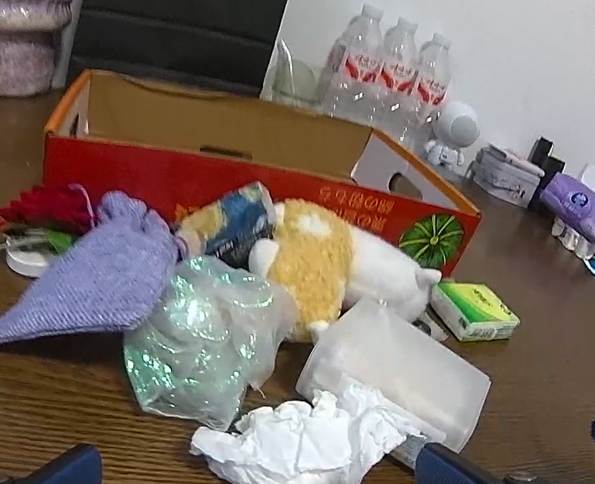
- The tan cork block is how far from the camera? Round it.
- I'd need a view that shows the tan cork block, and this one doesn't.
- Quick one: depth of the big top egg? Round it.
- I can't tell, because I don't see any big top egg.
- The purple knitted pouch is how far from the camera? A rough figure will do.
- Roughly 208mm from the viewpoint.
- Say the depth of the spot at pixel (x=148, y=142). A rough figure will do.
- 511mm or so.
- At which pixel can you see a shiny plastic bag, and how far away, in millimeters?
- (x=203, y=340), 197mm
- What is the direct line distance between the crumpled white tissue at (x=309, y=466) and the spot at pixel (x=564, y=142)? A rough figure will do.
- The distance is about 976mm.
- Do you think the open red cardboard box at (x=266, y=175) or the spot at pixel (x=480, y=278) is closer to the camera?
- the open red cardboard box at (x=266, y=175)
